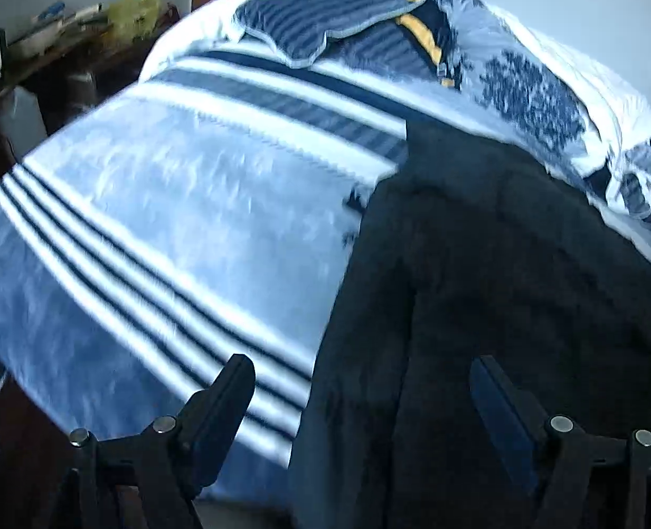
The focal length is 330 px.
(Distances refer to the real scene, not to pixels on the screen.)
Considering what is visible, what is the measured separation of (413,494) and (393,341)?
0.407 ft

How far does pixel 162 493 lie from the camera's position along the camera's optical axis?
0.048 m

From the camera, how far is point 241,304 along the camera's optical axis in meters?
0.283

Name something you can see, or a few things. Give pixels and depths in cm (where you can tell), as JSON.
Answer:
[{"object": "cluttered side table", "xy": [29, 52]}, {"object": "large dark garment", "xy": [493, 290]}, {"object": "striped pillow", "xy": [324, 26], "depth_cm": 64.0}]

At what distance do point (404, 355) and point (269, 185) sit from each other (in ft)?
0.829

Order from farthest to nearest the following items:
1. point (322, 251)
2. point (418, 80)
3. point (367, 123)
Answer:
point (418, 80)
point (367, 123)
point (322, 251)

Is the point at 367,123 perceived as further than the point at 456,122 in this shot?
No

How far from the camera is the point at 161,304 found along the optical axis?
268mm

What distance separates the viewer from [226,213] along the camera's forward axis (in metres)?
0.344

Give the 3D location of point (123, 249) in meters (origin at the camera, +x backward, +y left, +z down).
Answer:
(-0.292, 0.211, -0.017)

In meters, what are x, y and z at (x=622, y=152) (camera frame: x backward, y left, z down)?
(-0.610, -0.860, -0.346)

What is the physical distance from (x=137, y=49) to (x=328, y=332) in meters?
1.574

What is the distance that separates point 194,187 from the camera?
0.360 m

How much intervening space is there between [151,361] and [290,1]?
88.4 centimetres

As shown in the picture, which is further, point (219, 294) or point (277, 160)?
point (277, 160)

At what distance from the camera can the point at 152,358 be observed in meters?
0.237

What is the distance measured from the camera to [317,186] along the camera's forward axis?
1.309ft

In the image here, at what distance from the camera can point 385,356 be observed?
0.816 ft
